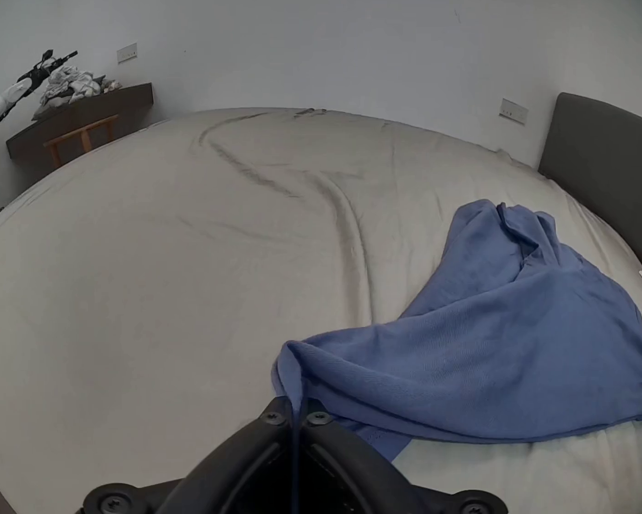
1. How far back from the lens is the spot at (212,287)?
Depth: 20.3 centimeters.
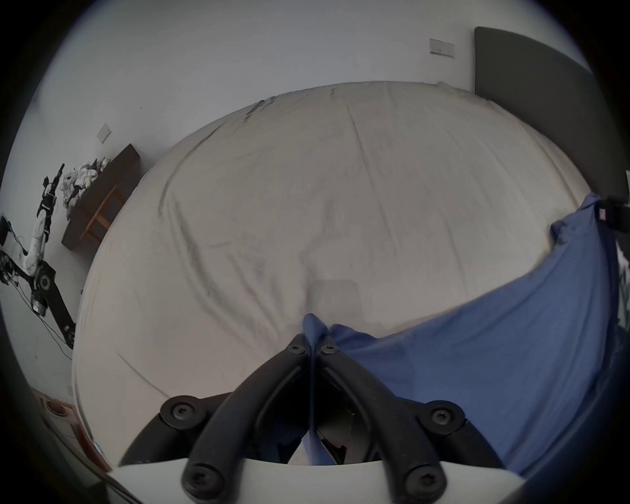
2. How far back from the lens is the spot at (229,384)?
Depth: 14.0 centimeters.
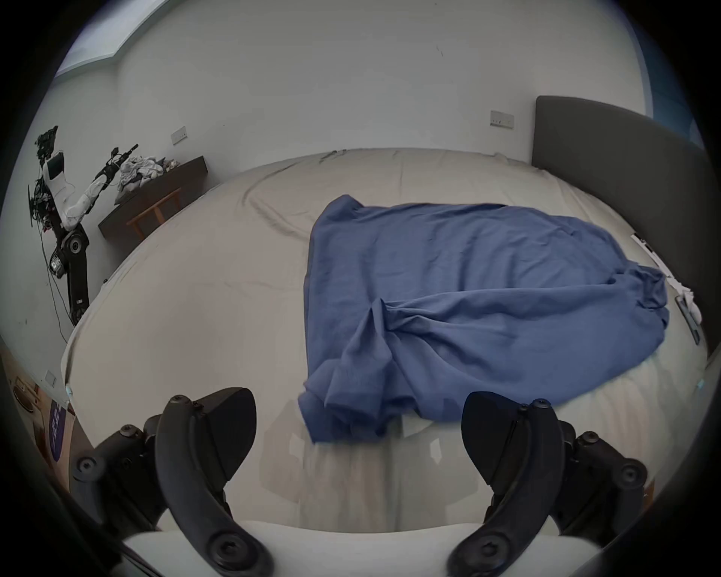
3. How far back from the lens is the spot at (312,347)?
Depth: 18.7 centimeters.
